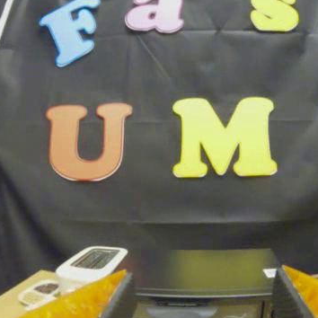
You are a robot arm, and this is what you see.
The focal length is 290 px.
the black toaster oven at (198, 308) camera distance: 39.4 centimetres
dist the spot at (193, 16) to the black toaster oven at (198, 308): 107.6 centimetres
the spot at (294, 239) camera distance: 85.7 centimetres
